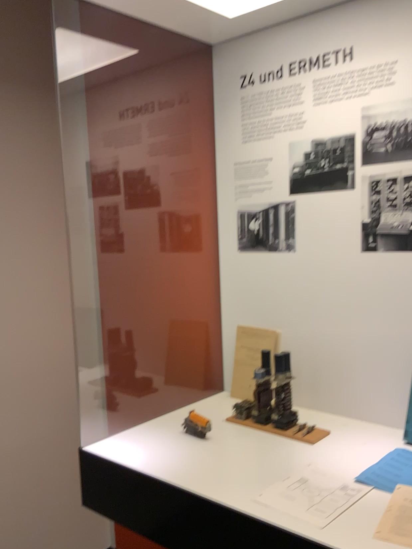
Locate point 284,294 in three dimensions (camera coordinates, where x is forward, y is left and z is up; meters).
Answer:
(1.56, -0.23, -0.06)

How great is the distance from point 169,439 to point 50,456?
901mm

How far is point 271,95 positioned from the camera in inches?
60.2

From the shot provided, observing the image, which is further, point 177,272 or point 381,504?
point 177,272

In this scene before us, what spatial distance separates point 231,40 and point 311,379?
1.01 metres

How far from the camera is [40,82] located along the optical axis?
6.51 feet

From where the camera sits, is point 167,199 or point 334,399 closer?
point 334,399

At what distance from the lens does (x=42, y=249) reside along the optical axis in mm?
2005

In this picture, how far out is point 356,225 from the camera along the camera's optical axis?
4.59 feet

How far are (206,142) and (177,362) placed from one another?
2.54ft

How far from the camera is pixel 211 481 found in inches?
44.1

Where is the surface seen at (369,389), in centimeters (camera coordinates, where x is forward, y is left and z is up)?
(141, -43, -30)

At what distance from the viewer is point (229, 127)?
1.65 meters

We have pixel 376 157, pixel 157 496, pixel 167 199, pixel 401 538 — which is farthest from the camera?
pixel 167 199

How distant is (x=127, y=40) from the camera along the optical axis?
76.3 inches

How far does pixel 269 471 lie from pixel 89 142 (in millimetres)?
1462

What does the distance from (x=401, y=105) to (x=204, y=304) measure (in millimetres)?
870

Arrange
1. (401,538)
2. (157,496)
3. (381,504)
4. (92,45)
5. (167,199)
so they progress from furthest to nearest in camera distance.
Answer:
(92,45), (167,199), (157,496), (381,504), (401,538)

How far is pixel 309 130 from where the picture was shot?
4.80ft

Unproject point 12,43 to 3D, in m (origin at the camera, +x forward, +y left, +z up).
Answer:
(1.89, 0.68, 0.82)

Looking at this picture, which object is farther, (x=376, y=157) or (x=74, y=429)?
(x=74, y=429)

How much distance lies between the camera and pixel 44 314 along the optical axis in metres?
2.02

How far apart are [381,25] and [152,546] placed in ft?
6.54
